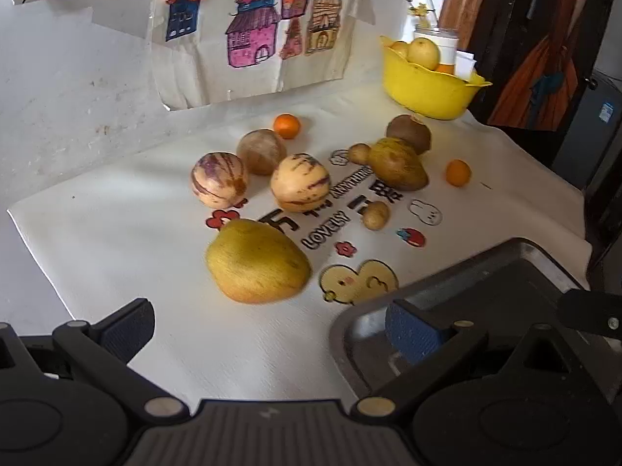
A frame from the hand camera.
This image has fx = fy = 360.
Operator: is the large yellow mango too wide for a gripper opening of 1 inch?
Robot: Yes
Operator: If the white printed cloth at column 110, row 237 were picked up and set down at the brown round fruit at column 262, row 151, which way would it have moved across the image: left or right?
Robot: Right
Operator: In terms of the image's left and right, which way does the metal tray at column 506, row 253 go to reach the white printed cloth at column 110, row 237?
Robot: Left
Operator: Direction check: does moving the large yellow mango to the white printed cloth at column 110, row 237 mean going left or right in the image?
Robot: Left
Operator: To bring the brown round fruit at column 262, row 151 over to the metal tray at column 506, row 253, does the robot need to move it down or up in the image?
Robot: Down
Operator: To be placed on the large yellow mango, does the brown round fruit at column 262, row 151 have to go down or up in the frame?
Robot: Down
